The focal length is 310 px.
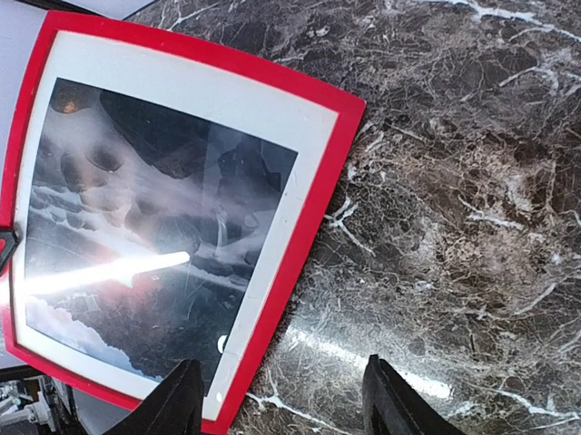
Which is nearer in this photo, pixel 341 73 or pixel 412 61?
pixel 412 61

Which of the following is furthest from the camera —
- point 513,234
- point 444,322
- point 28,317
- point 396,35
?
point 28,317

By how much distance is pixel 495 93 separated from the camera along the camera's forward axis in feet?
0.67

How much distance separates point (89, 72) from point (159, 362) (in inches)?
12.26

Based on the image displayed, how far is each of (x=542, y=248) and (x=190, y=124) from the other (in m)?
0.31

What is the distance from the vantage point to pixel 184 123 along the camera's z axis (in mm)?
250

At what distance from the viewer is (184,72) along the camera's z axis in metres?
0.24

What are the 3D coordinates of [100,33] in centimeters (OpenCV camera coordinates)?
(-16.9, -17.2, 21.9)

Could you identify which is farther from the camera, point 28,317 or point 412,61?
point 28,317

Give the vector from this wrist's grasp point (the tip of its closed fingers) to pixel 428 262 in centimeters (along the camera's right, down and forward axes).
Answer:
(12.1, -1.5, 14.5)

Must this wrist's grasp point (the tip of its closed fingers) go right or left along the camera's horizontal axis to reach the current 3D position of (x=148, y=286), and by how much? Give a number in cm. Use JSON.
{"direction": "left", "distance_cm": 13.3}

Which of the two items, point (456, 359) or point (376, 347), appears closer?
point (456, 359)

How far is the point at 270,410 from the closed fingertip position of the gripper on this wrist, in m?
0.29

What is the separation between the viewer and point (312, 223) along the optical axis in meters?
0.28

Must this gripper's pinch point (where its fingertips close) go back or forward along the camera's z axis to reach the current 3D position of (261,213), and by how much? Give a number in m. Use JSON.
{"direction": "forward", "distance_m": 0.181}

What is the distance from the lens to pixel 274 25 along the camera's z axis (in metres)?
0.33

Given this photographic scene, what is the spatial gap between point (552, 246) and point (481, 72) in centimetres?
15.6

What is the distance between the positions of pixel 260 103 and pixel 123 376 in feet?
1.12

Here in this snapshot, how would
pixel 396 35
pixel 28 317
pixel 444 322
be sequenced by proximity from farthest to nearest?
1. pixel 28 317
2. pixel 396 35
3. pixel 444 322

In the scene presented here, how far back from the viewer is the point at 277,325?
12.59 inches

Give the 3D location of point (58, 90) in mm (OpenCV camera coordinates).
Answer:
(-214, -123, 227)

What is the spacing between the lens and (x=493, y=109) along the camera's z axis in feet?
0.68

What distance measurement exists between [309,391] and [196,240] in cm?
19.6

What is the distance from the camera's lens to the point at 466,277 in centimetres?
21.9

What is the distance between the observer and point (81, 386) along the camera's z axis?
30.4 centimetres

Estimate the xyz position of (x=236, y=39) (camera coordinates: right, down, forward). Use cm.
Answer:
(-6.2, -24.1, 36.9)

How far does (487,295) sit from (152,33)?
1.186ft
